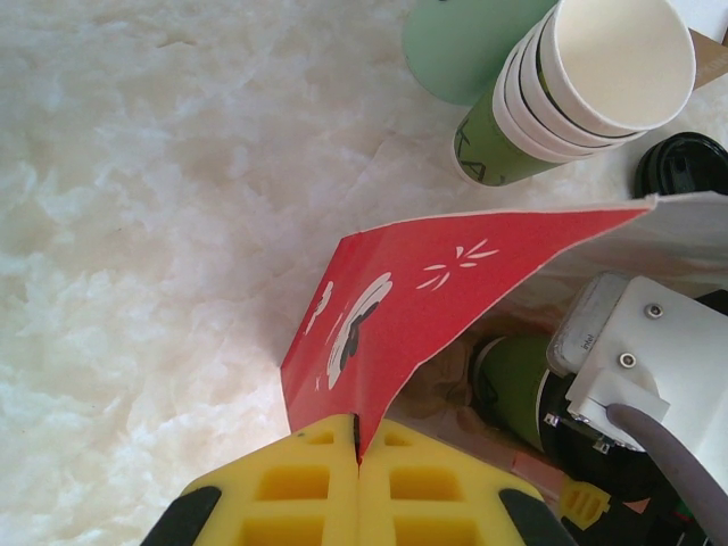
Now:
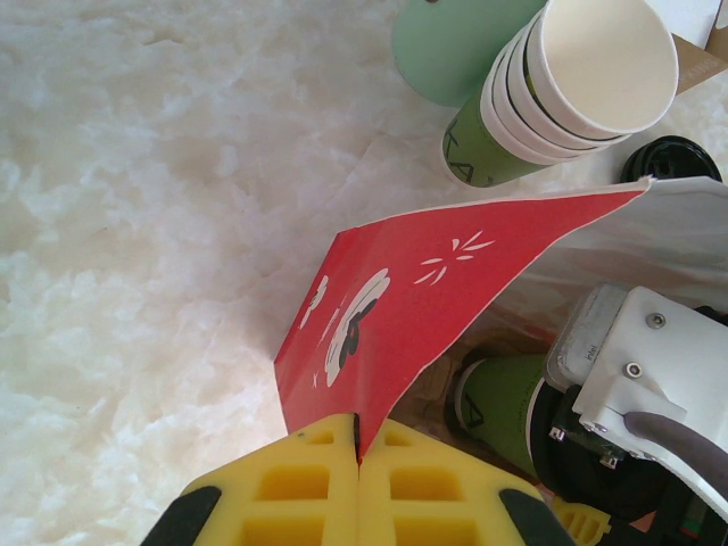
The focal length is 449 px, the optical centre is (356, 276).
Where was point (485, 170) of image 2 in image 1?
[497, 168]
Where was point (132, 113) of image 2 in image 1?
[145, 115]
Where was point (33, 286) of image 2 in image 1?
[50, 286]
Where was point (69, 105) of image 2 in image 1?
[84, 108]
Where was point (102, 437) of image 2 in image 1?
[117, 435]
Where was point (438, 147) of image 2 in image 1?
[449, 146]
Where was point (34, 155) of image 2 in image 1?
[50, 157]
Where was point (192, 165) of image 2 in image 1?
[205, 166]
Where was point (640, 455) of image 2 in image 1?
moved
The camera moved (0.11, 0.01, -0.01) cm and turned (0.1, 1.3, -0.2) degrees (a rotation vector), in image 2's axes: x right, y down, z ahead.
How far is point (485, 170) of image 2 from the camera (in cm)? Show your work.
Match in image 1: (497, 168)
Lens distortion: small
Corrected for the turn = (497, 168) rotated by (-0.1, -1.3, 0.2) degrees = (486, 170)
Shift in x = 486 - 485 = 1 px, too small to triangulate
Depth ≈ 33.2 cm
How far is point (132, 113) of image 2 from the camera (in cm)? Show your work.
Match in image 1: (145, 115)
Lens distortion: small
Corrected for the turn = (145, 115) rotated by (-0.1, -1.3, 0.2) degrees = (133, 113)
Shift in x = 133 - 132 = 1 px, too small to triangulate
Depth ≈ 32.8 cm
